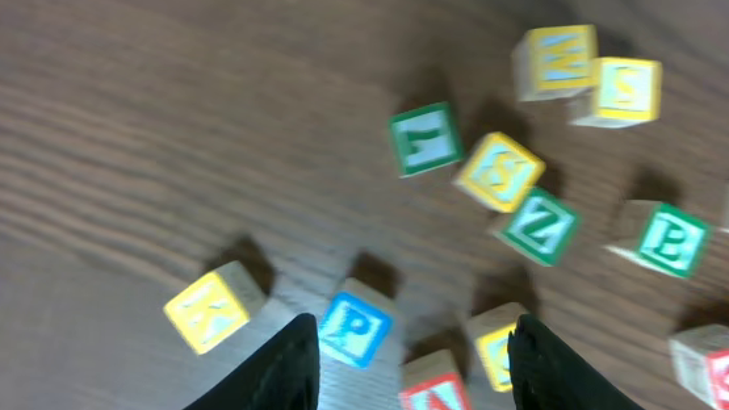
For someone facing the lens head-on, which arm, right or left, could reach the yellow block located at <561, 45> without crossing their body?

left

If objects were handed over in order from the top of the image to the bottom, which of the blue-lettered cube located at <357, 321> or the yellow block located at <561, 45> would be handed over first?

the yellow block

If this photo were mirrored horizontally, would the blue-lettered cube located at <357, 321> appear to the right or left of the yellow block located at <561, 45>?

right

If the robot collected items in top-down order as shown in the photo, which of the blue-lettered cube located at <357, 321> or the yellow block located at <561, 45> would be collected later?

the blue-lettered cube

